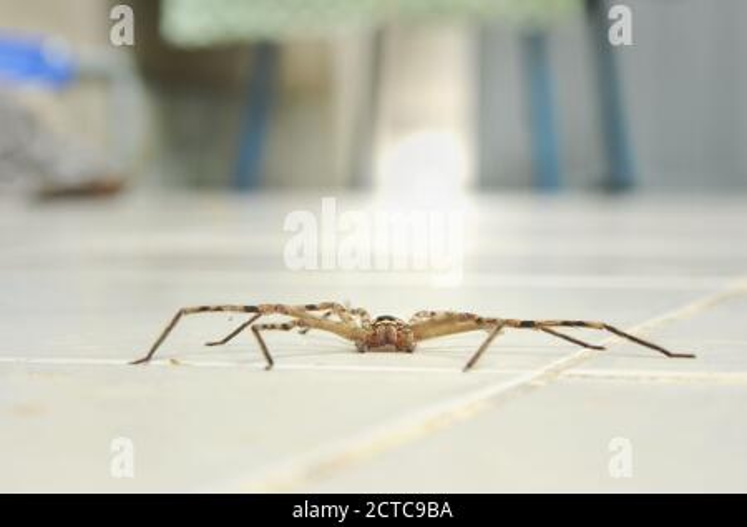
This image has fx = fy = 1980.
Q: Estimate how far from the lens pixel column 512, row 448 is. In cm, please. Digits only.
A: 31.6
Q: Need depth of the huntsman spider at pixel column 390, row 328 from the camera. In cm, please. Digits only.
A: 41.4
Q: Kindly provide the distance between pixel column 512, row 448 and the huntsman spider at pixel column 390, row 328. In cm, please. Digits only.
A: 10.1
